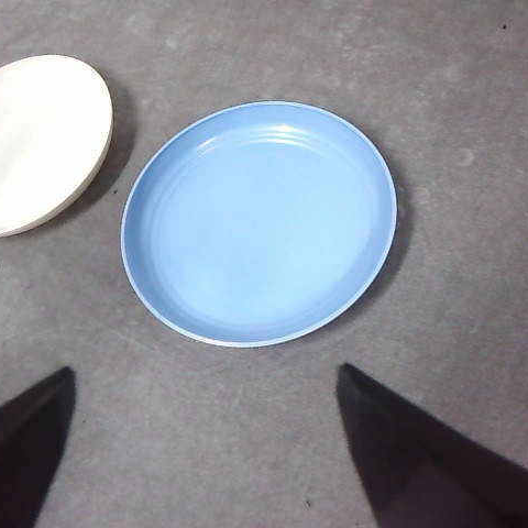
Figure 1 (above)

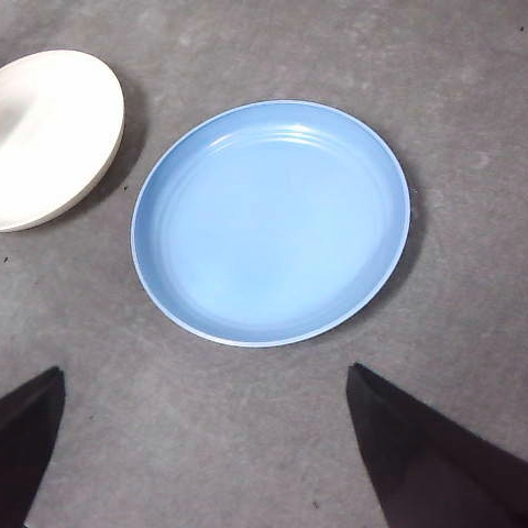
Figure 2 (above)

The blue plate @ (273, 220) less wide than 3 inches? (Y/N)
N
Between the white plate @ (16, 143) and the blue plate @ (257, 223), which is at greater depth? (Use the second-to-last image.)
white plate
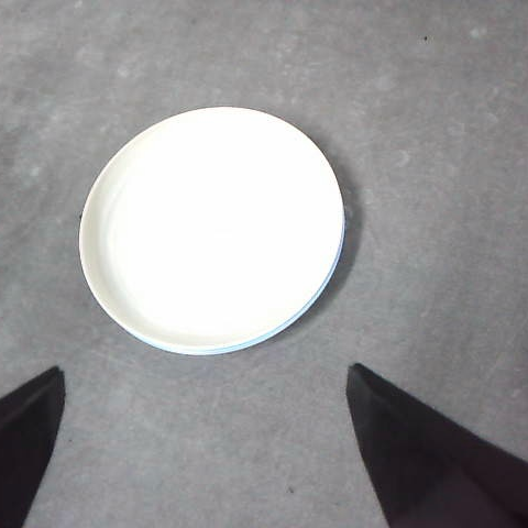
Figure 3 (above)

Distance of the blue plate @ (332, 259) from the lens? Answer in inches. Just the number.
13.7
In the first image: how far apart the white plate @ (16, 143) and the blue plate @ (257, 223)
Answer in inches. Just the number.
10.3
